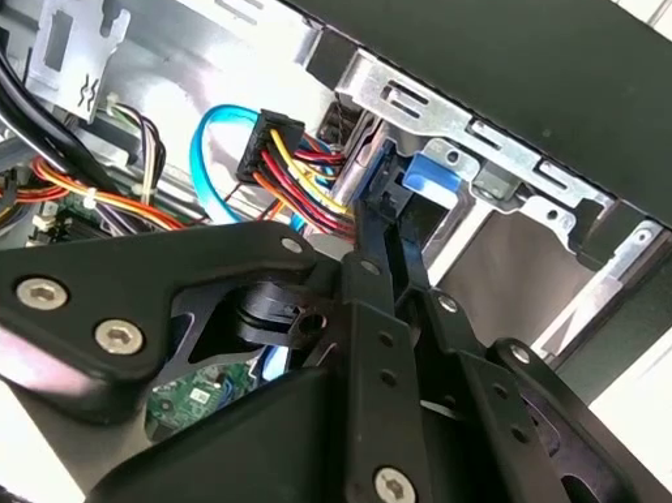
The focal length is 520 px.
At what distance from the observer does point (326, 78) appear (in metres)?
0.134

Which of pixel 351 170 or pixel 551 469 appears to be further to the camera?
pixel 351 170

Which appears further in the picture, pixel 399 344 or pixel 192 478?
pixel 399 344

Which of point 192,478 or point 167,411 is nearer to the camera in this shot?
point 192,478

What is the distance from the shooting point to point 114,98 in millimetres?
271

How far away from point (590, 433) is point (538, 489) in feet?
0.107

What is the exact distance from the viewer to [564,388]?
11.0 centimetres

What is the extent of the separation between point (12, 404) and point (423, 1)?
0.113m

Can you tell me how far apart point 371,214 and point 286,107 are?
0.546 ft

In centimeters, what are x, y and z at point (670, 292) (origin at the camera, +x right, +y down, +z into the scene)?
(9.6, 1.2, 14.6)

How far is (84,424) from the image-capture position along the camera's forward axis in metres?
0.069

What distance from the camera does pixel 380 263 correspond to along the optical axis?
0.124 meters

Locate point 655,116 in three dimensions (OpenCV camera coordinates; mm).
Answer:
(78, -33, 126)

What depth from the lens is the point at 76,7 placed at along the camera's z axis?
0.232m

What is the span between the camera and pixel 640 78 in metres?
0.123

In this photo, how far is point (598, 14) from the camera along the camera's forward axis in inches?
4.65

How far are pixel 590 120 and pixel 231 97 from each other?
22.1 cm

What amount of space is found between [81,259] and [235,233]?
3.3 cm

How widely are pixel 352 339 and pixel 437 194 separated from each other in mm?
74

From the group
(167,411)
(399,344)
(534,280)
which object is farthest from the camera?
(167,411)

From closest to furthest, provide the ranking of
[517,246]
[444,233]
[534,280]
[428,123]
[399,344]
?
[399,344]
[428,123]
[444,233]
[534,280]
[517,246]

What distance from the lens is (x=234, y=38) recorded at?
28.8 centimetres

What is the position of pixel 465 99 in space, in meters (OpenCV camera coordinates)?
(0.032, -0.037, 0.128)
